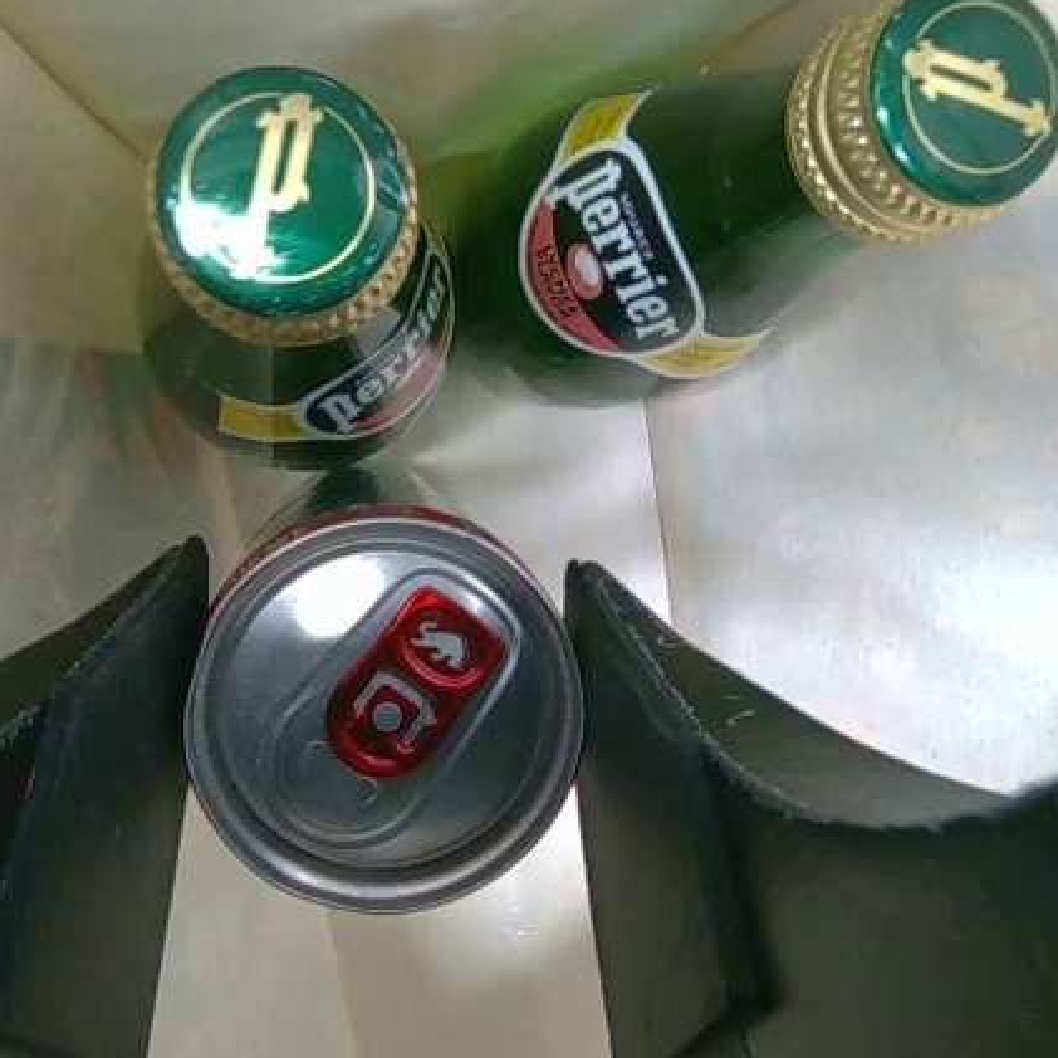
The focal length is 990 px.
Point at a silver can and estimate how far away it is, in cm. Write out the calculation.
Location: (383, 709)
Opposite edges: (261, 872), (501, 549)
Size in the image = √((501 - 261)² + (872 - 549)²) = 402 px
Actual size ≈ 5.0 cm
Distance = focal length × actual size / size in the image = 990 × 5.0 / 402 = 12.3 cm
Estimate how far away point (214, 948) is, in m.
0.211
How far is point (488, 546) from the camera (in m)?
0.125
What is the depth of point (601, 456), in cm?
29.1
